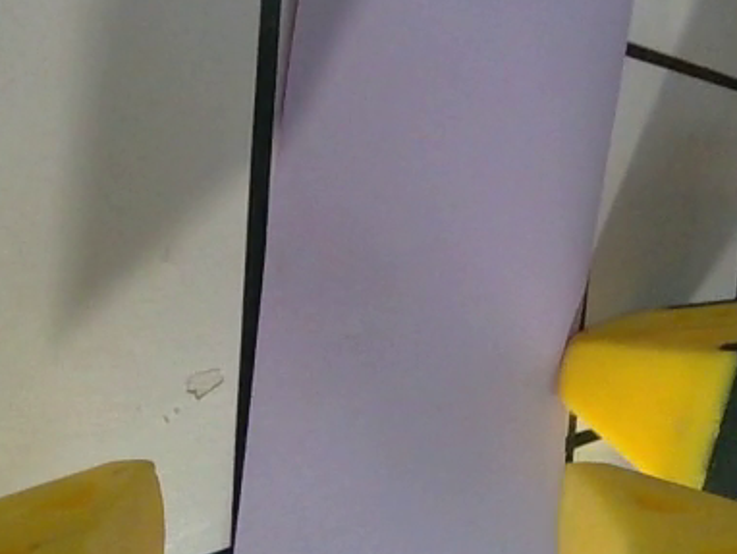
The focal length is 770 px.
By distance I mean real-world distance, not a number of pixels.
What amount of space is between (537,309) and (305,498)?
72mm

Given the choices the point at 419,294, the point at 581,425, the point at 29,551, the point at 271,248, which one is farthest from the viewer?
the point at 581,425

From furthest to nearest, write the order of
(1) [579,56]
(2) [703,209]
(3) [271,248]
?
(2) [703,209], (1) [579,56], (3) [271,248]

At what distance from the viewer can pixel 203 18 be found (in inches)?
4.28

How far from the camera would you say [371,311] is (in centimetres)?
14.1

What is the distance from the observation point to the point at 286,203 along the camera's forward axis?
0.124 meters

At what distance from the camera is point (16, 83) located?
0.092 m

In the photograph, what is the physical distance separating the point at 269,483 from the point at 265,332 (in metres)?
0.026

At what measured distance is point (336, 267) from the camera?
5.26 inches

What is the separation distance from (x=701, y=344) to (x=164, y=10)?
5.10 inches

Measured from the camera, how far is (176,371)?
0.376 ft

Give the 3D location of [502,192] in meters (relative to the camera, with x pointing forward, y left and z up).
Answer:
(0.164, -0.029, 0.018)

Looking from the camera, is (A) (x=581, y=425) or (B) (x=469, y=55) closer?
(B) (x=469, y=55)

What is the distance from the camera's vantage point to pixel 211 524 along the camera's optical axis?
123 mm

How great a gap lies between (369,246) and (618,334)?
0.077m

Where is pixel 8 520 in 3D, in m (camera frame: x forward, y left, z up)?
(0.076, 0.036, -0.024)

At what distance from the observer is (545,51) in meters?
0.168

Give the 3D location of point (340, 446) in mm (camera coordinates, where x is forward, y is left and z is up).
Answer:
(141, 5, -31)

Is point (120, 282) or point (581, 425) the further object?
point (581, 425)

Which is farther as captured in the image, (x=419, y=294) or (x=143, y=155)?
(x=419, y=294)

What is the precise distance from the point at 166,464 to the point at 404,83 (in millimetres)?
77

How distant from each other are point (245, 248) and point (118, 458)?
3.6 cm

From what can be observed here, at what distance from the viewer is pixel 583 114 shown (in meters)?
0.181
